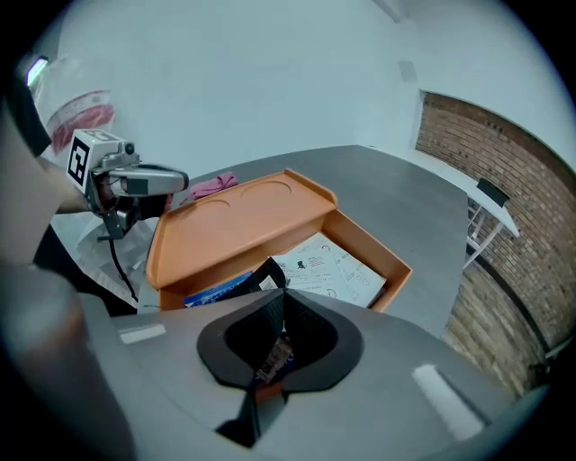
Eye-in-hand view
How far apart are the spot at pixel (x=238, y=120) and the spot at pixel (x=385, y=147) in real space, point to point? Give it in cm. Digits only. Answer: 104.6
Distance between the spot at pixel (x=389, y=141) and the spot at pixel (x=357, y=248) please
Give it in cm. Digits only. Answer: 147.5
Between the spot at pixel (x=357, y=248) and the spot at pixel (x=389, y=141), how much farther out is the latter? Give it in cm. Digits only. Answer: 84.1
hey which is further back, the spot at pixel (x=238, y=120) or the spot at pixel (x=292, y=177) Answer: spot at pixel (x=238, y=120)
